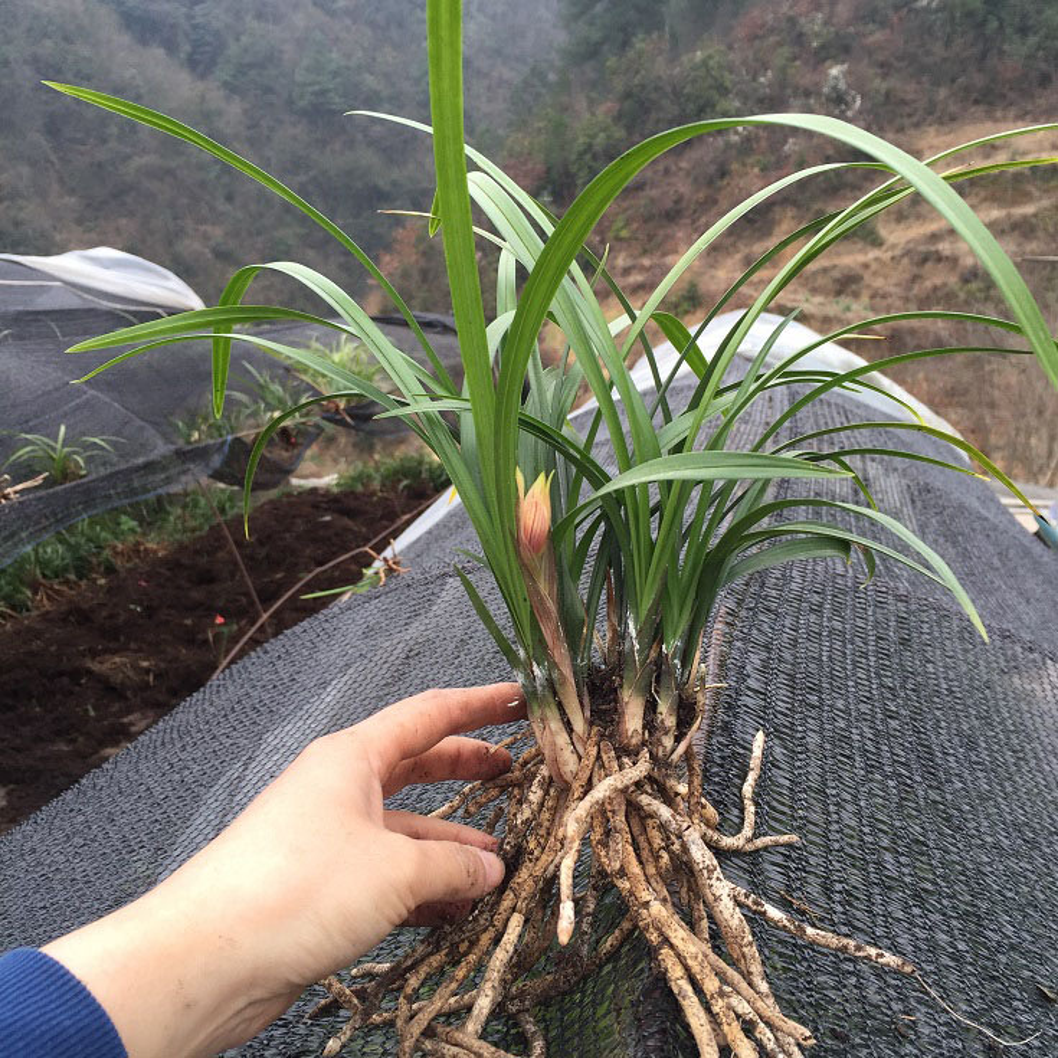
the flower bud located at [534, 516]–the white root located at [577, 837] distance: 0.154 meters.
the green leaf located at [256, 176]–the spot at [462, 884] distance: 0.352 meters.
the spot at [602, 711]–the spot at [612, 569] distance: 0.079 meters.
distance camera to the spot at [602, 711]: 0.653 meters.
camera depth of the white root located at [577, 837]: 0.569 meters.
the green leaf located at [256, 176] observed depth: 0.557 meters.
